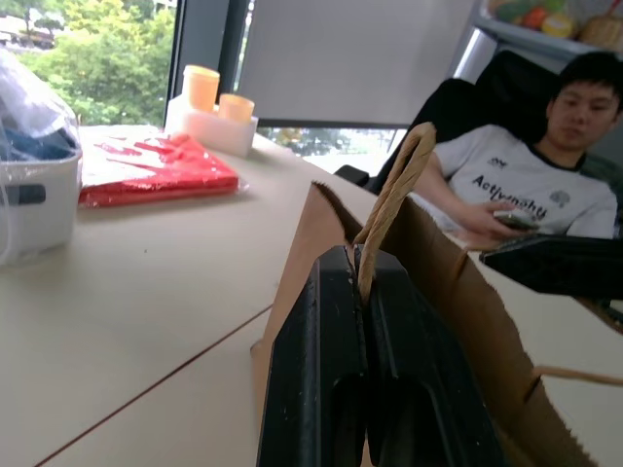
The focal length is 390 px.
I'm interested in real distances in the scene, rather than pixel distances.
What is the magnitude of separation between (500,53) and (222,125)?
0.858 metres

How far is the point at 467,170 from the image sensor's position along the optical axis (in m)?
0.997

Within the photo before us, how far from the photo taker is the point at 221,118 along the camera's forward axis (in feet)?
2.079

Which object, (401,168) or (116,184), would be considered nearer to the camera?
(401,168)

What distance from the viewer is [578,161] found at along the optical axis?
1.000m

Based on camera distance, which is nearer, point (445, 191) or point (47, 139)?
point (47, 139)

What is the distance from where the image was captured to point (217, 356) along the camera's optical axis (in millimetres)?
294

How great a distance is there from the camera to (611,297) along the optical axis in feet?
0.571

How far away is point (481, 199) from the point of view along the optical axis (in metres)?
0.967

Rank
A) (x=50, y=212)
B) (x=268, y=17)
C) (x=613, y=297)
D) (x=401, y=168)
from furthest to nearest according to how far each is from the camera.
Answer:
1. (x=268, y=17)
2. (x=50, y=212)
3. (x=613, y=297)
4. (x=401, y=168)

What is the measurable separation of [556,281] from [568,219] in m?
0.924

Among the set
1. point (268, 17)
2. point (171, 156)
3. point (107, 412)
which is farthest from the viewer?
point (268, 17)

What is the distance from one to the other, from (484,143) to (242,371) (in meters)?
0.941

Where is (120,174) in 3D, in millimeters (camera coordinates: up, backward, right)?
(72, -447, -226)

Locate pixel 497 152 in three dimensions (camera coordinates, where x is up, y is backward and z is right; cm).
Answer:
(21.7, -98.5, 48.3)

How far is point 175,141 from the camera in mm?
592

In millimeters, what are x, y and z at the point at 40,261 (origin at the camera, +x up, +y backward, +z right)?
(-22, -326, -235)

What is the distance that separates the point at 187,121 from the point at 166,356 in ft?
1.477

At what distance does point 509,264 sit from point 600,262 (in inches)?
1.53

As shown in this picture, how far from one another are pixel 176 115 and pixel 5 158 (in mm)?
373

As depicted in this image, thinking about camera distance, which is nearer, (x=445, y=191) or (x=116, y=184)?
(x=116, y=184)

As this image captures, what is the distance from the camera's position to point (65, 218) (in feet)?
1.035

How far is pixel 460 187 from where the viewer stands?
3.261 feet
